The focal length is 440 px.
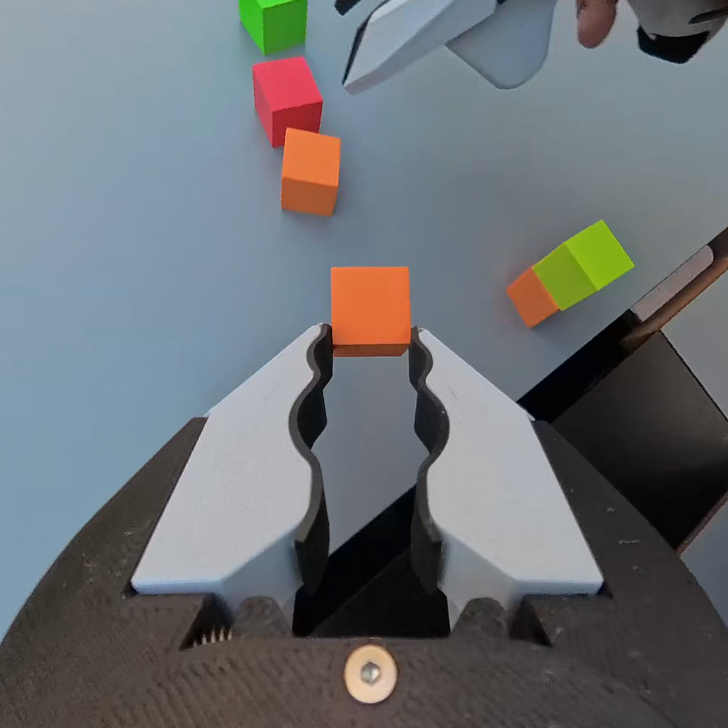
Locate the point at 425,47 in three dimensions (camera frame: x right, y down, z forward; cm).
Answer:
(2.3, -11.3, 15.9)

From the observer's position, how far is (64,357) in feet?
0.606

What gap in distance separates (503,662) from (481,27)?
19.2cm

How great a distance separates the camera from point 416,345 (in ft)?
0.418

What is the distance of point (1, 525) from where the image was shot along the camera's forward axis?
16.7cm

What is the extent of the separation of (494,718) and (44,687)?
0.053 metres

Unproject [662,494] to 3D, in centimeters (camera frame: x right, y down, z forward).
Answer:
(16.2, 7.0, 22.5)

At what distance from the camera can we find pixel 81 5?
0.733ft

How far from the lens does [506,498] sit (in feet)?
0.247

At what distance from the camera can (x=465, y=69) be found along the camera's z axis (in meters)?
0.264

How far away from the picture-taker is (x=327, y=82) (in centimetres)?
24.2

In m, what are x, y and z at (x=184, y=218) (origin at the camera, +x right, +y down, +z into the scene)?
(-0.082, -0.067, 0.209)

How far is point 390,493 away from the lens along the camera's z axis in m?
0.198

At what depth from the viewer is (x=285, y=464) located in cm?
8.3

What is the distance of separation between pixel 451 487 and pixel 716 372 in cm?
26.1

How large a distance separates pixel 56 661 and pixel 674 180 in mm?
363
